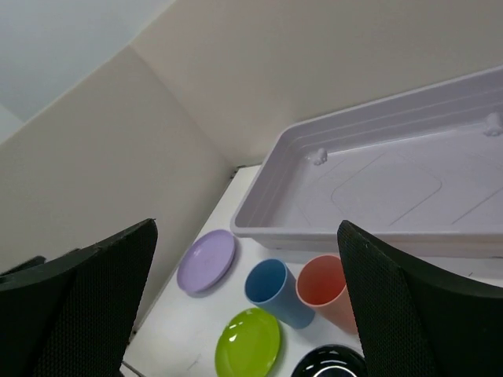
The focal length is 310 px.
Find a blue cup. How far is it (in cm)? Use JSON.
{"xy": [269, 286], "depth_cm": 56.5}
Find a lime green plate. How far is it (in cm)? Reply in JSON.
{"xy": [248, 345], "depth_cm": 59.7}
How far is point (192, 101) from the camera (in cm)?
103.1
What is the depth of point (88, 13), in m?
0.968
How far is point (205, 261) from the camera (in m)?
0.873
